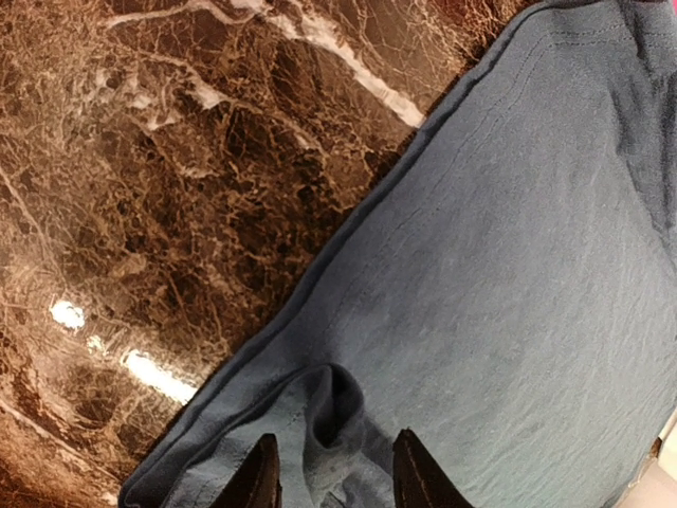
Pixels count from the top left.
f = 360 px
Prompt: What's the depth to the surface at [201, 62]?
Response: 9.0 cm.

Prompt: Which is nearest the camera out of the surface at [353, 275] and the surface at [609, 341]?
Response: The surface at [353, 275].

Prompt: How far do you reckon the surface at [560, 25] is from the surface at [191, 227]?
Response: 16.6 cm.

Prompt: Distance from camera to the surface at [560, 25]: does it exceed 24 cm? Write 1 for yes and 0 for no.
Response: 0

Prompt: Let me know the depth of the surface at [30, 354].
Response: 9.1 cm.

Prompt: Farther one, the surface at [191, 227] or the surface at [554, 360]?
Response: The surface at [554, 360].

